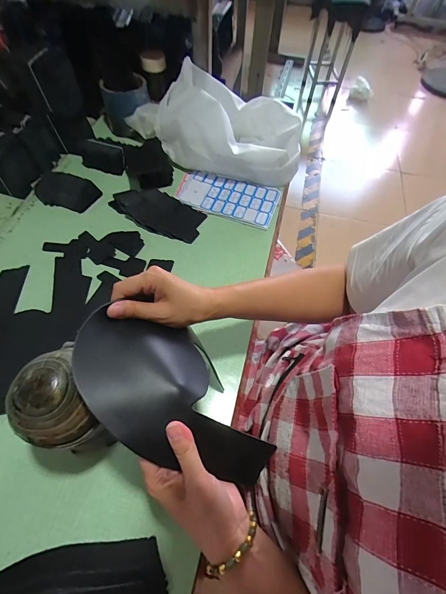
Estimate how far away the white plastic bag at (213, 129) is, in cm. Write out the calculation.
Opposite edges: (140, 106), (292, 179)
Real size ≈ 39.2 cm
Size in the image = √((292 − 140)² + (179 − 106)²) = 169 px
Focal length ≈ 300 px
Distance from the camera = focal length × real size ÷ size in the image = 300 × 39.2 ÷ 169 = 69.6 cm
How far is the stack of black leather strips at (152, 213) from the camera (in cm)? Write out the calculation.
Opposite edges: (114, 194), (198, 236)
Real size ≈ 19.7 cm
Size in the image = √((198 − 114)² + (236 − 194)²) = 94 px
Distance from the camera = focal length × real size ÷ size in the image = 300 × 19.7 ÷ 94 = 62.9 cm
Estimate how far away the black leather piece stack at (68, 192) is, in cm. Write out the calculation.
Opposite edges: (35, 184), (98, 199)
Real size ≈ 13.7 cm
Size in the image = √((98 − 35)² + (199 − 184)²) = 65 px
Distance from the camera = focal length × real size ÷ size in the image = 300 × 13.7 ÷ 65 = 63.2 cm
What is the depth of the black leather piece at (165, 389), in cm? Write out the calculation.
Opposite edges: (108, 304), (246, 488)
Real size ≈ 23.3 cm
Size in the image = √((246 − 108)² + (488 − 304)²) = 230 px
Distance from the camera = focal length × real size ÷ size in the image = 300 × 23.3 ÷ 230 = 30.4 cm
